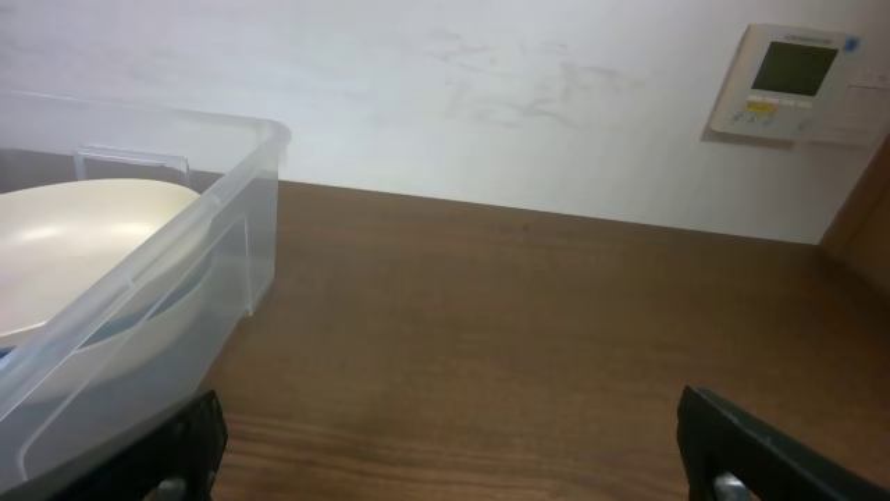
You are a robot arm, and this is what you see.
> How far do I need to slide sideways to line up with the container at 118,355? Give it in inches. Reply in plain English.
With respect to the gripper tips, the lateral displacement of the container at 118,355 is 6.0 inches to the left.
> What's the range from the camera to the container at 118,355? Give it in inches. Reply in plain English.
The distance from the camera to the container at 118,355 is 8.3 inches.
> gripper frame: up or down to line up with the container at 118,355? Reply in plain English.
To aim directly at the container at 118,355, the end effector must shift, in its own frame, down.
